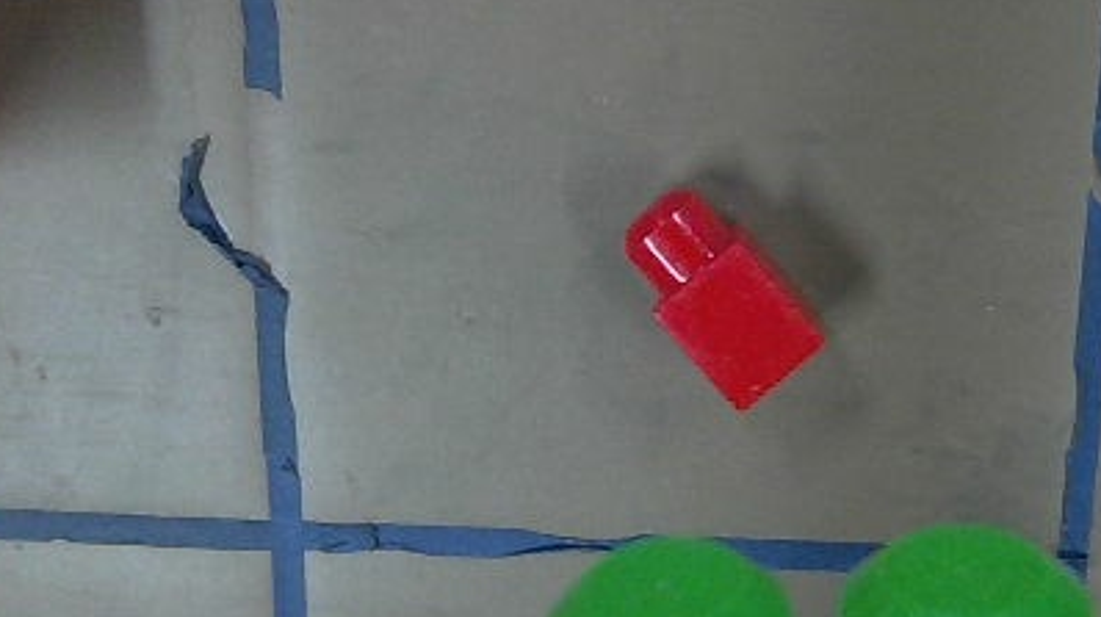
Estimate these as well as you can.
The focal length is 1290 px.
object width the red block located at column 728, row 308: 3.2 centimeters
the red block located at column 728, row 308 depth from viewpoint: 34.3 centimeters
length of the red block located at column 728, row 308: 5.8 centimeters
